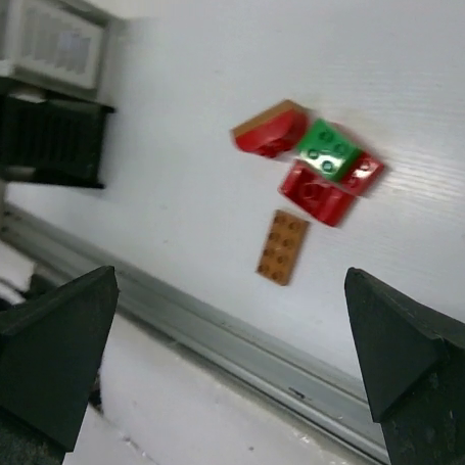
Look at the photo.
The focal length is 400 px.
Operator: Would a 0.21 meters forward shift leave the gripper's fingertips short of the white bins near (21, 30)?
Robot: yes
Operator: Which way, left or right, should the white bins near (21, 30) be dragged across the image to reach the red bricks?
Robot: right
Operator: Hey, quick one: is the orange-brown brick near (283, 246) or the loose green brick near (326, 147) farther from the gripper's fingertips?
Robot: orange-brown brick
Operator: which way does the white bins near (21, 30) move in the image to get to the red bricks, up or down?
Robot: down
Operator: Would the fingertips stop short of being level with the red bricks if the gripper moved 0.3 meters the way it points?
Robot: no
